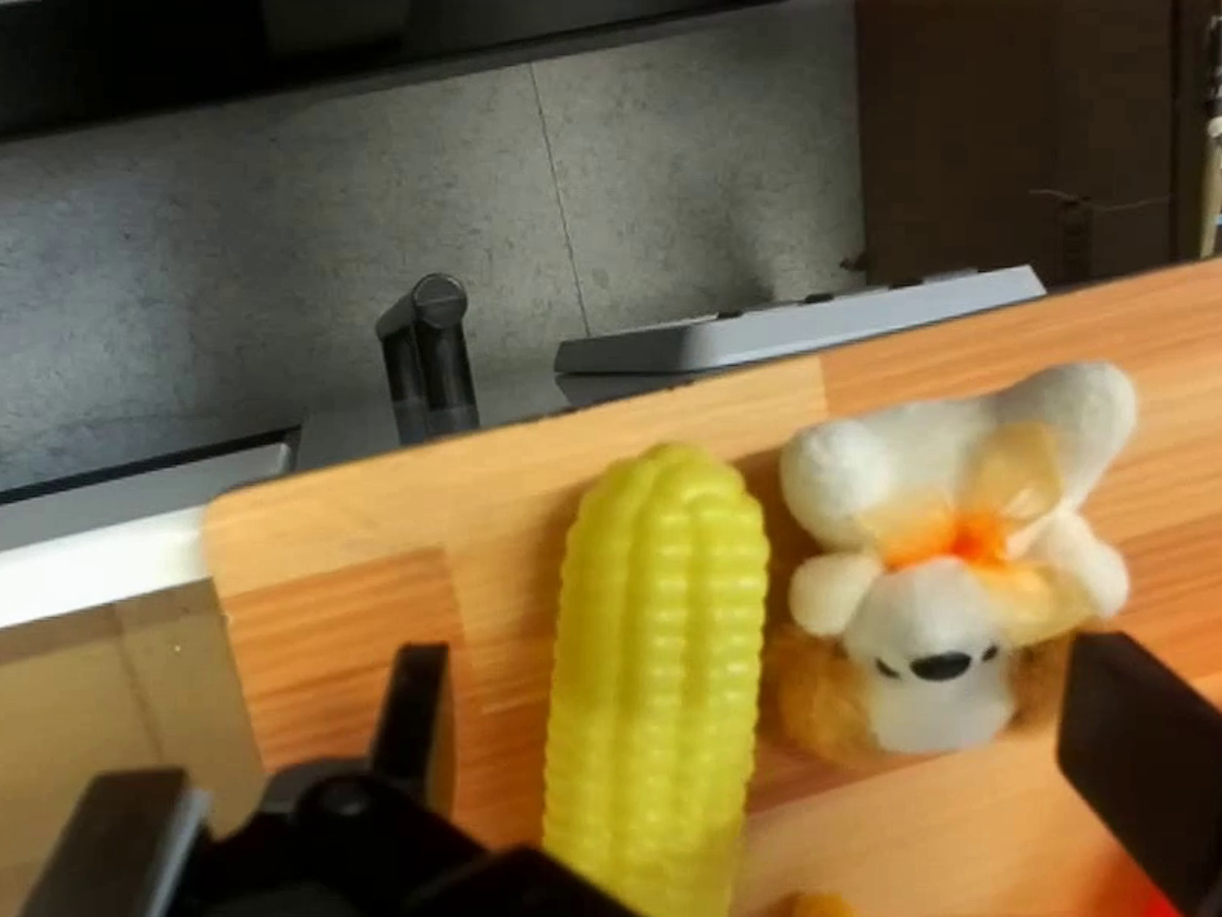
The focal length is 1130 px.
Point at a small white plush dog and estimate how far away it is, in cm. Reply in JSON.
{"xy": [927, 617], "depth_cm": 16.6}
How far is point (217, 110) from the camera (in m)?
0.723
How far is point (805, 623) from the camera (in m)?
0.182
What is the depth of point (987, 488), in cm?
17.1
